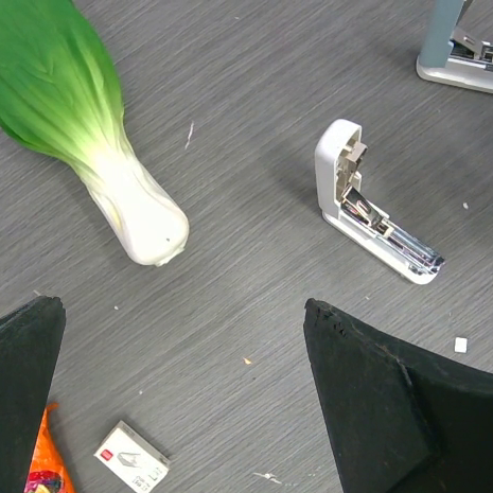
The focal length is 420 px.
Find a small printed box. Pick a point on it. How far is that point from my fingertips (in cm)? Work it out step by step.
Where the fingertips would meet: at (182, 307), depth ≈ 14.9 cm
Small printed box: at (125, 453), depth ≈ 32.5 cm
Ahead = object depth - fingertip depth = 32.5 - 14.9 = 17.6 cm
Right of the fingertips ≈ -4.9 cm
Down from the fingertips ≈ 13.6 cm
Straight-line distance = √(ahead² + right² + down²) = √(17.6² + (-4.9)² + 13.6²) = 22.8 cm
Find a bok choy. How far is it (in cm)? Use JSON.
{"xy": [46, 69], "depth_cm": 29.6}
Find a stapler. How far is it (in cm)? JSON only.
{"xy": [350, 212], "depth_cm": 31.6}
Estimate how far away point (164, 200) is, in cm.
30.7
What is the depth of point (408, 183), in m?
0.35
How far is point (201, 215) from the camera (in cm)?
35.2
